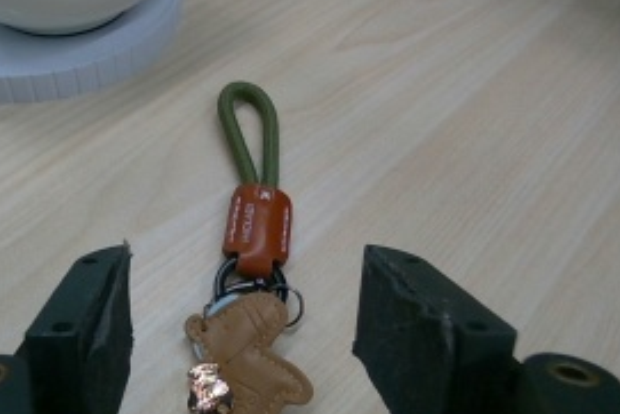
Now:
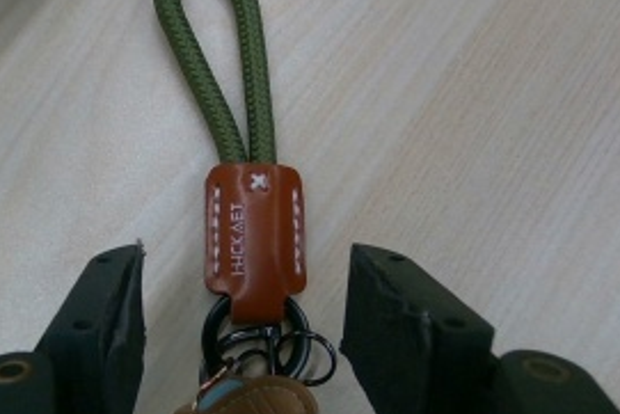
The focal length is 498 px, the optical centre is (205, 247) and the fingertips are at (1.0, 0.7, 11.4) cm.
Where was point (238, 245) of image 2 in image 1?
[247, 225]
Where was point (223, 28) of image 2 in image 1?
[255, 128]
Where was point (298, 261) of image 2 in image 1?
[284, 245]
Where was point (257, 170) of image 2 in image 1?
[265, 188]
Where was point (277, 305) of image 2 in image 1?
[268, 265]
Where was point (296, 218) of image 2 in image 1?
[285, 222]
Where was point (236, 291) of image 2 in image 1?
[242, 252]
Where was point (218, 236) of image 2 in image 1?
[235, 223]
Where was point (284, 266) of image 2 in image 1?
[275, 244]
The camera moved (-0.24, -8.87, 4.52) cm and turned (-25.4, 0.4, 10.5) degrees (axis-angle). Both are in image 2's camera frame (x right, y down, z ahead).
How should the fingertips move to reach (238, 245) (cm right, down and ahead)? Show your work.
In image 1: (247, 225)
Lens distortion: small
Without the rotation = (247, 225) rotated by (25.4, -0.4, -10.5) degrees = (221, -24)
Shift in y = -24 - 245 = -269 px
Pixels from centre = -24 - 247 = -271 px
Depth = (focal length × move down - pixels from centre × move ahead) / shift = (498 × (-8.87) - (-271) × 4.52) / (-269) = (-4417.26 - (-1224.92)) / (-269) = -3192.34 / (-269) = 11.9 cm
Right of the camera = (x - centre x) × depth / focal length = (238 - 205) × 11.9 / 498 = 0.8 cm
Down from the camera = (y - centre y) × depth / focal length = (245 - 247) × 11.9 / 498 = 0.0 cm
From the fingertips = (right, down, depth) - fingertips = (0.8, 0.0, 11.9) - (1.0, 0.7, 11.4) = (-0.2, -0.7, 0.5) cm
Between the fingers? maybe
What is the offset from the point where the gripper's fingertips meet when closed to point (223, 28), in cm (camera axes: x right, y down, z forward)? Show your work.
In image 1: (255, 128)
Lens distortion: small
Without the rotation = (255, 128) rotated by (25.4, -0.4, -10.5) degrees = (211, -162)
Shift in y = -162 - 28 = -190 px
Pixels from centre = -162 - 247 = -409 px
Depth = (focal length × move down - pixels from centre × move ahead) / shift = (498 × (-8.87) - (-409) × 4.52) / (-190) = (-4417.26 - (-1848.68)) / (-190) = -2568.58 / (-190) = 13.5 cm
Right of the camera = (x - centre x) × depth / focal length = (223 - 205) × 13.5 / 498 = 0.5 cm
Down from the camera = (y - centre y) × depth / focal length = (28 - 247) × 13.5 / 498 = -5.9 cm
From the fingertips = (right, down, depth) - fingertips = (0.5, -5.9, 13.5) - (1.0, 0.7, 11.4) = (-0.5, -6.6, 2.1) cm
Between the fingers? no
